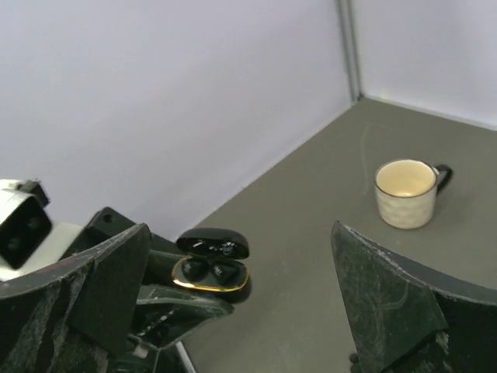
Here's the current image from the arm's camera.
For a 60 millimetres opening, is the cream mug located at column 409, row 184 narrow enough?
No
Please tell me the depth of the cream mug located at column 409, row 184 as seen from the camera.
Approx. 514 millimetres
